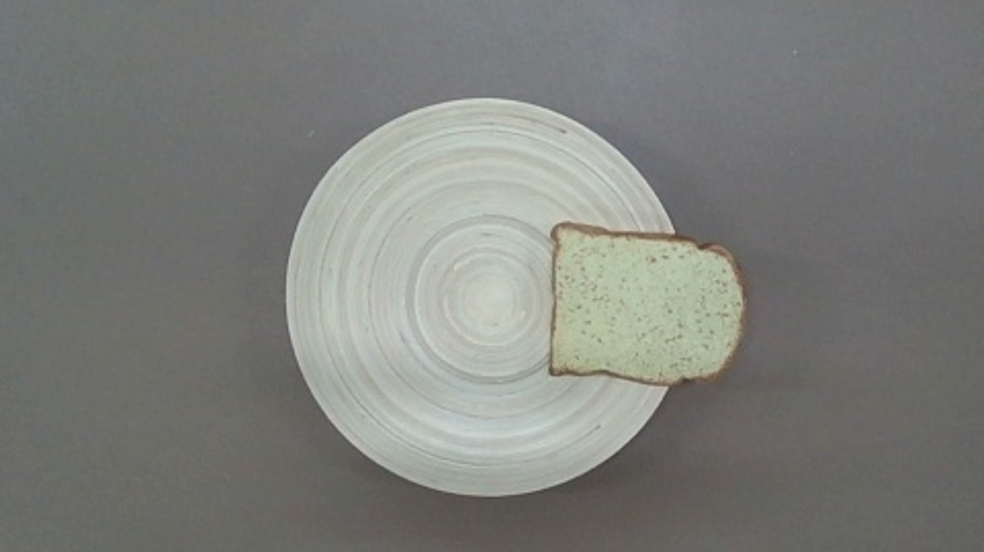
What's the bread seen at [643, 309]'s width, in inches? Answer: 5.5
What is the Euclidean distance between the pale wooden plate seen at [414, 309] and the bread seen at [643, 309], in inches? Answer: 7.1
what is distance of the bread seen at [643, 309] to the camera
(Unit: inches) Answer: 22.6
